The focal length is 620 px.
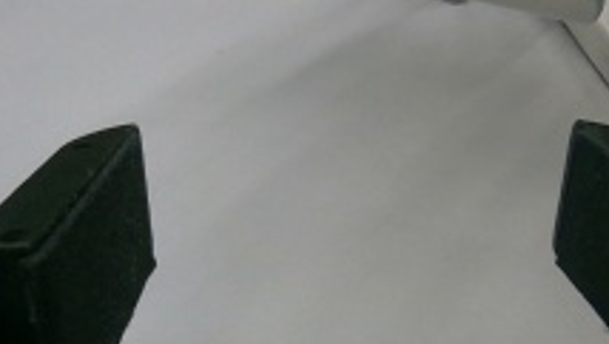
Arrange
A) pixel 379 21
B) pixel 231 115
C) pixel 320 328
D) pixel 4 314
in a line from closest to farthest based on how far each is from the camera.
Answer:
pixel 4 314
pixel 320 328
pixel 231 115
pixel 379 21

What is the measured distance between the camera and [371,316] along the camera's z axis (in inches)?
7.77

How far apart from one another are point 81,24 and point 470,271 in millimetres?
243

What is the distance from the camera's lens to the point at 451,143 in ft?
0.846

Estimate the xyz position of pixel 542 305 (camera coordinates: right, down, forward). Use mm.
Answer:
(78, 44, 199)

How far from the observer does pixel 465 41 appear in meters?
0.316

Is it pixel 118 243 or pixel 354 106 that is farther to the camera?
pixel 354 106

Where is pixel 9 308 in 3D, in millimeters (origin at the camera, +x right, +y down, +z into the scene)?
(-35, 16, 73)

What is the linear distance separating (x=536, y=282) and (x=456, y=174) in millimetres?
56

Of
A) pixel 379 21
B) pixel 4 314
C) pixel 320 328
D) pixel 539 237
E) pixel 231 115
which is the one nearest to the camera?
pixel 4 314

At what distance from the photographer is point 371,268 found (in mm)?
212

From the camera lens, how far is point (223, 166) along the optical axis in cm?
25.1

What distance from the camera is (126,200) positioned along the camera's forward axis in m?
0.096

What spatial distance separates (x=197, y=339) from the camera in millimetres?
193

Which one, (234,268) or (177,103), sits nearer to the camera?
(234,268)

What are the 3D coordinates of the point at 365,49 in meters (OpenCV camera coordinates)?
(0.031, -0.061, 0.311)

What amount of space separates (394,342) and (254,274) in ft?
0.172

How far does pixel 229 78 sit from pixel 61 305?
228 millimetres

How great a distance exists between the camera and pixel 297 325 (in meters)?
0.195

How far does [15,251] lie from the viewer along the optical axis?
0.070 m

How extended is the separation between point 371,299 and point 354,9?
19.0 centimetres

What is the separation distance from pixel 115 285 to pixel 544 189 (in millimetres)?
190

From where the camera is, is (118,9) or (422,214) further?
(118,9)
